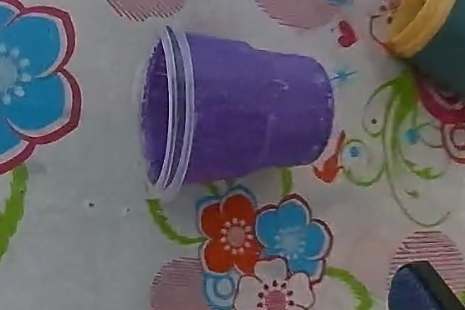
how wide would u say the purple cup at column 224, row 108 is
A: 57 mm B: 34 mm
-> A
real length of the purple cup at column 224, row 108?
A: 92 mm B: 38 mm C: 59 mm
-> A
